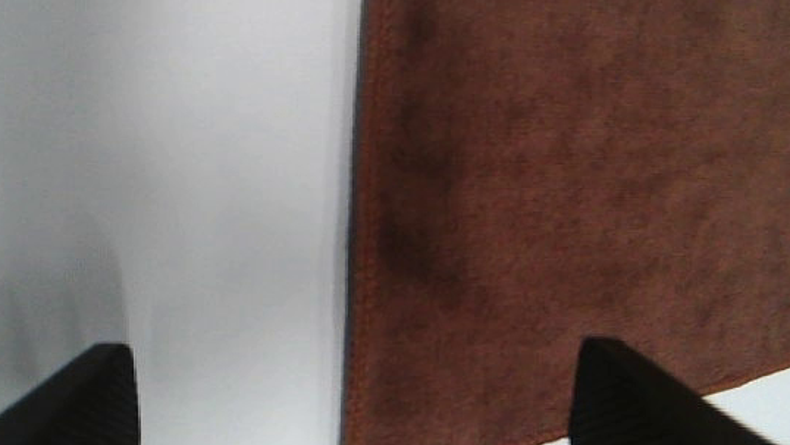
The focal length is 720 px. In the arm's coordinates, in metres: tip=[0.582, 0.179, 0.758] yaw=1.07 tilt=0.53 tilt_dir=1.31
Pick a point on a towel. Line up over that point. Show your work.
Towel: pixel (592, 147)
Spot straight below the gripper: (271, 322)
Gap right in the picture ≈ 0.090 m
Gap up in the picture ≈ 0.030 m
Picture right, in the arm's axes = (cos(yaw), sin(yaw)) = (cos(1.07), sin(1.07)) = (0.480, 0.877)
Picture up, in the arm's axes = (-sin(yaw), cos(yaw)) = (-0.877, 0.480)
Move = gap right * picture right + gap up * picture up = 0.090 * (0.480, 0.877) + 0.030 * (-0.877, 0.480) = (0.017, 0.093) m
Goal = tip + move = (0.582, 0.179) + (0.017, 0.093) = (0.599, 0.272) m
Length of the move = sqrt(0.017^2 + 0.093^2) = 0.095 m
Lined up to begin with (within 0.02 m)? 0.095 >= 0.02, so no
